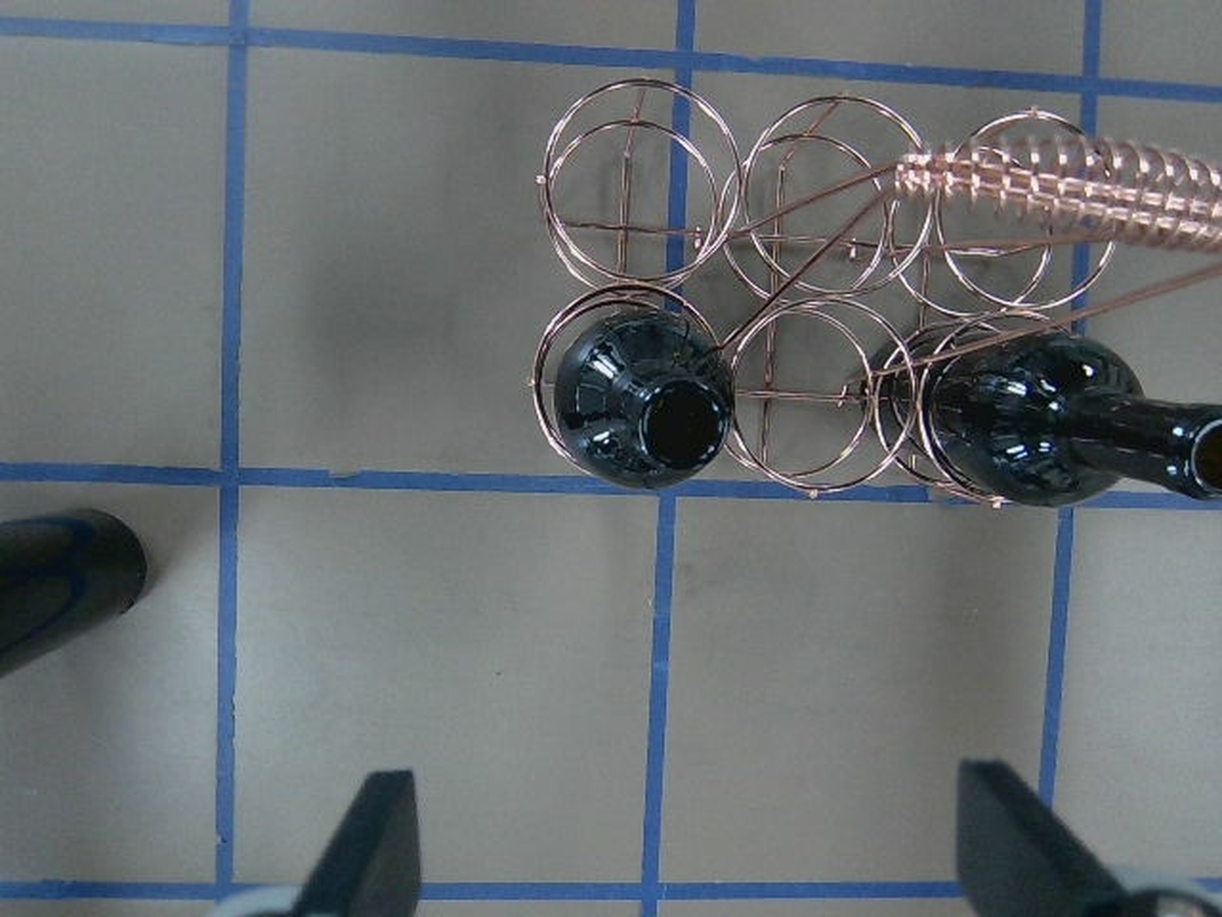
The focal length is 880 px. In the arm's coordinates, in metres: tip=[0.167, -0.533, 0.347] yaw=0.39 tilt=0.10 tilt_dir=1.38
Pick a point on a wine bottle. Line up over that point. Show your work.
Wine bottle: at (680, 402)
Spot straight below the gripper: (604, 558)
Offset right in the picture ≈ 0.011 m
Offset up in the picture ≈ 0.073 m
Picture right, in the arm's axes = (cos(yaw), sin(yaw)) = (cos(0.39), sin(0.39)) = (0.925, 0.380)
Picture up, in the arm's axes = (-sin(yaw), cos(yaw)) = (-0.380, 0.925)
Move = offset right × picture right + offset up × picture up = 0.011 × (0.925, 0.380) + 0.073 × (-0.380, 0.925) = (-0.018, 0.072) m
Target = tip + move = (0.167, -0.533) + (-0.018, 0.072) = (0.149, -0.461) m
Length of the move = √((-0.018)² + 0.072²) = 0.074 m
Already lined up (within 0.02 m)? 0.074 ≥ 0.02, so no
